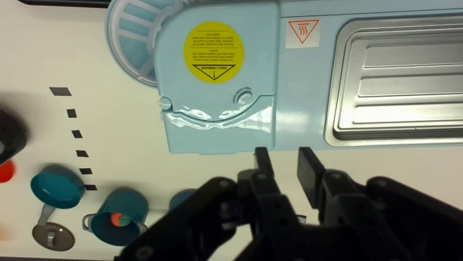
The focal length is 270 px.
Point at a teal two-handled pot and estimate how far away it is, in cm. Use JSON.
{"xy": [132, 199], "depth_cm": 65.6}
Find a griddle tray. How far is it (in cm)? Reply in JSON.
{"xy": [403, 82], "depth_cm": 31.1}
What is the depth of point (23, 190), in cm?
69.0
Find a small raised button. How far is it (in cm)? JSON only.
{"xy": [245, 98], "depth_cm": 31.5}
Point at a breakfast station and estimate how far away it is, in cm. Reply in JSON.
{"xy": [302, 83], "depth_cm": 30.6}
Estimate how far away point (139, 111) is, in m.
0.567
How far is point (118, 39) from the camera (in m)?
0.308
